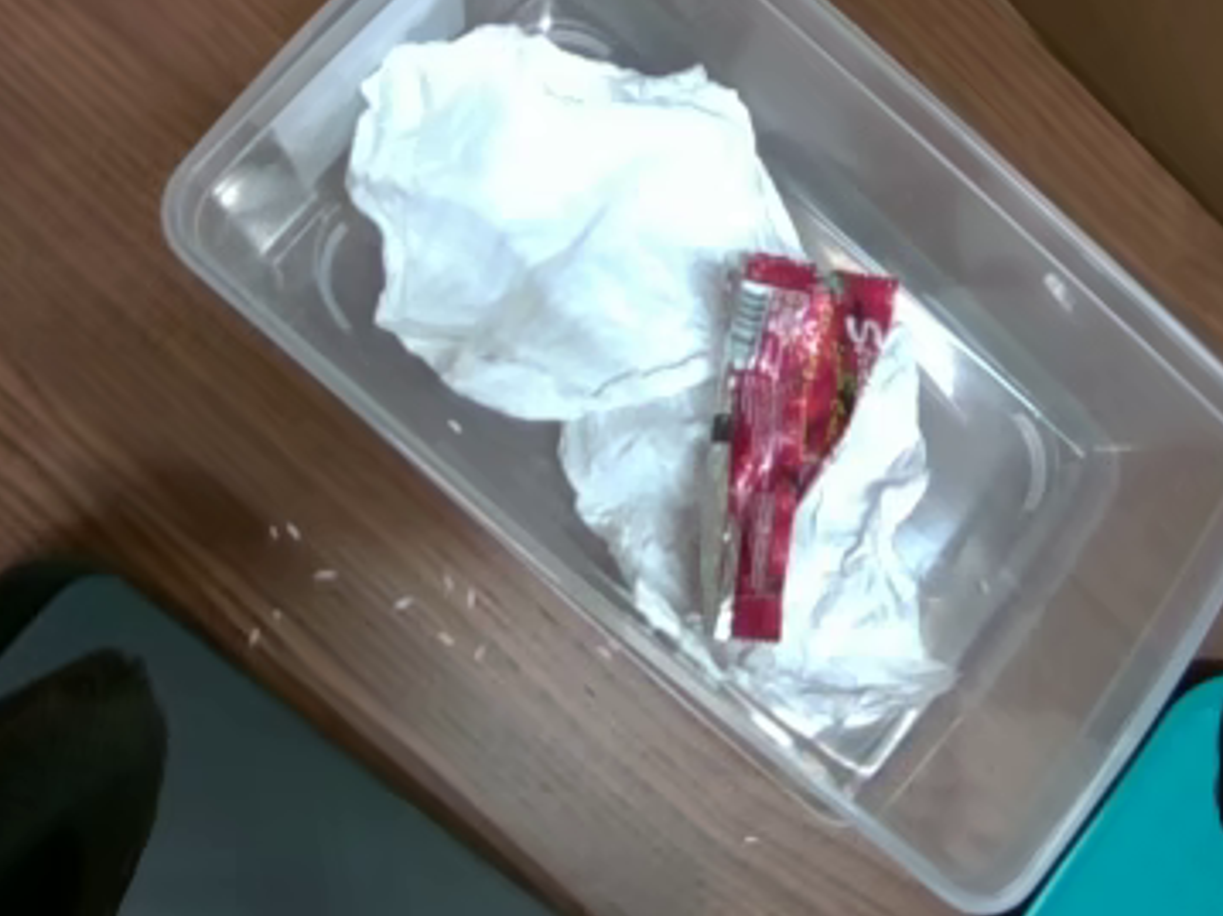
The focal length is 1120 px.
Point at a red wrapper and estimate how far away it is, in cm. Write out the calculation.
Position in the image: (811, 316)
Edge pixels: (749, 636), (820, 270)
Size in pixels = sqrt((820 - 749)^2 + (636 - 270)^2) = 373 px
Real size ≈ 13.1 cm
Distance from the camera = focal length * real size / size in pixels = 1120 * 13.1 / 373 = 39.3 cm
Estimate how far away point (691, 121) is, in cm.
40.7
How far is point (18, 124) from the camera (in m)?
0.386
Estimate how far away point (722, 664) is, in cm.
37.1
